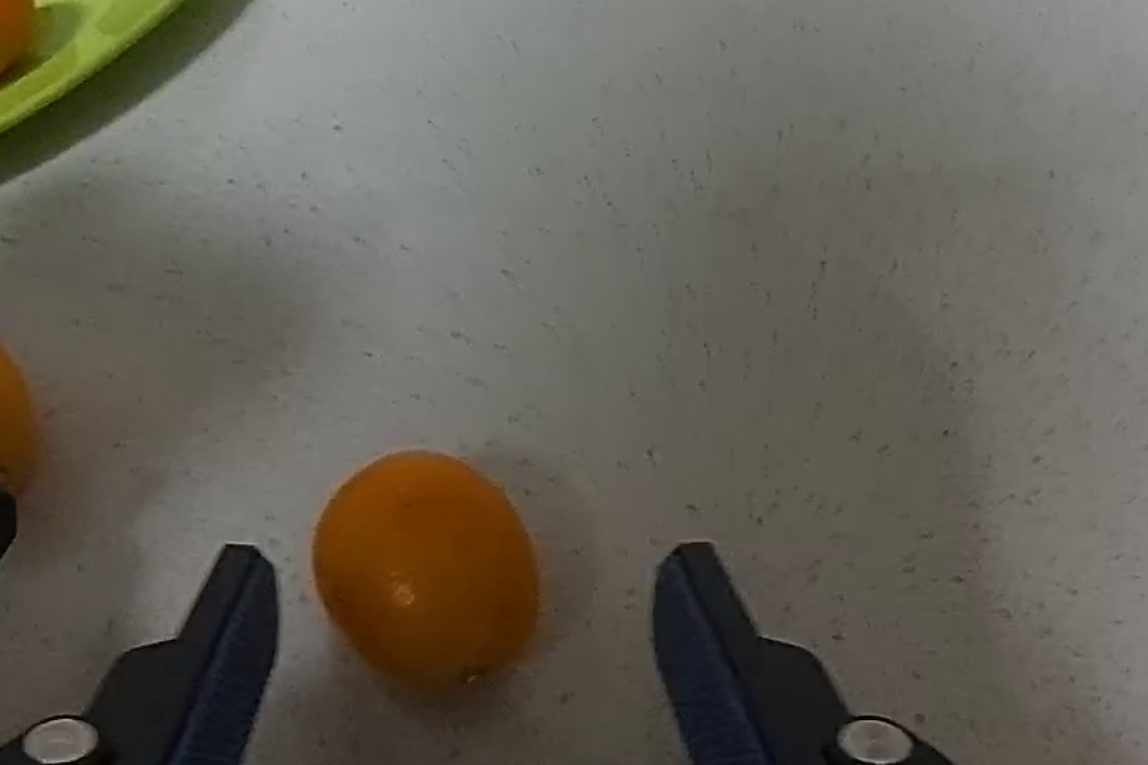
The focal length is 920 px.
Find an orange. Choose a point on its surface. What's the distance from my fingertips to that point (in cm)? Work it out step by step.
Where the fingertips would meet: at (472, 571), depth ≈ 12.9 cm
Orange: at (422, 559), depth ≈ 11.7 cm
Forward = object depth − fingertip depth = 11.7 − 12.9 = -1.2 cm
Right of the fingertips ≈ -0.7 cm
Down from the fingertips ≈ -0.5 cm
Distance = √(forward² + right² + down²) = √((-1.2)² + (-0.7)² + (-0.5)²) = 1.5 cm
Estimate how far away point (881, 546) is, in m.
0.14
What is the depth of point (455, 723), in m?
0.13
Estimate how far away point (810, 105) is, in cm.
20.6
